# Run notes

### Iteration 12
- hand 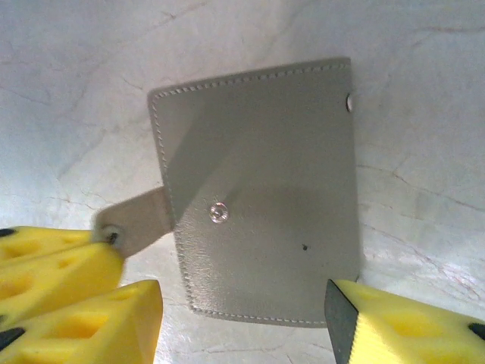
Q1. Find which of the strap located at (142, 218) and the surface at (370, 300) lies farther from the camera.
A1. strap located at (142, 218)

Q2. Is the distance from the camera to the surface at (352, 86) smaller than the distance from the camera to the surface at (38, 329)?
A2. No.

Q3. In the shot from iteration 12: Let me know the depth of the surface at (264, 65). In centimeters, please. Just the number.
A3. 12.7


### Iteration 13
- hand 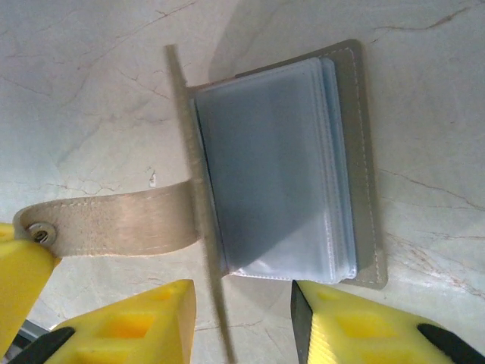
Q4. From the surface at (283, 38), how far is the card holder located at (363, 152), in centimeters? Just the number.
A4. 6.1

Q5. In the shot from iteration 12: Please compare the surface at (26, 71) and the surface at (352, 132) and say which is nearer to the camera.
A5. surface at (352, 132)


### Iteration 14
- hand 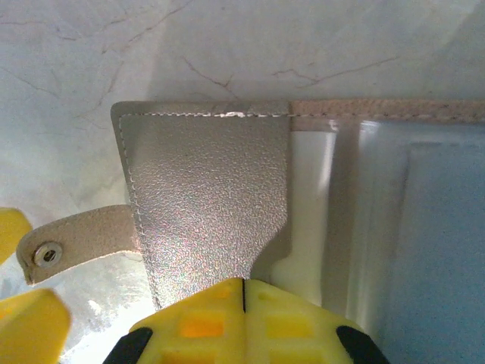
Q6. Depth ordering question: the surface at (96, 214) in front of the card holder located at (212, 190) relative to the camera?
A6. No.

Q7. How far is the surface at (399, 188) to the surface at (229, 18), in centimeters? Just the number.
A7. 5.7


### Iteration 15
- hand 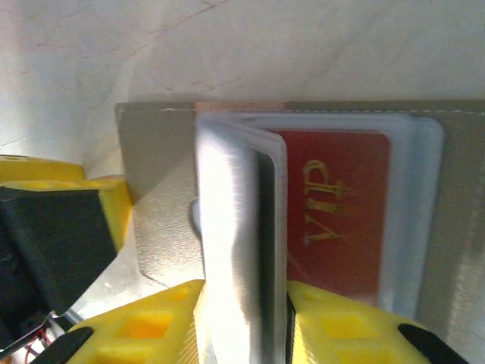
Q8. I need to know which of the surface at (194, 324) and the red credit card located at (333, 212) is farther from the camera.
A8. red credit card located at (333, 212)

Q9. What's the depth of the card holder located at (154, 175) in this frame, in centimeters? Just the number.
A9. 15.9

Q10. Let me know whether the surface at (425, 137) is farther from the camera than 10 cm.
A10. No.

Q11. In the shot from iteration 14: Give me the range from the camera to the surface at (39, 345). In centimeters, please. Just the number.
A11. 8.4

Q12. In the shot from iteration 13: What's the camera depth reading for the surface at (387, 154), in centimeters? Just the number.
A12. 12.3

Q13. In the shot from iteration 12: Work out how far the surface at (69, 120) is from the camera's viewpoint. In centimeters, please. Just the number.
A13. 19.1

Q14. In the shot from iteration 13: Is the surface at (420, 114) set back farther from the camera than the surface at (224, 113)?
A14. No.

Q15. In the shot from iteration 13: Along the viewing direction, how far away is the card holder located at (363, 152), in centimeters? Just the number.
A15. 12.7

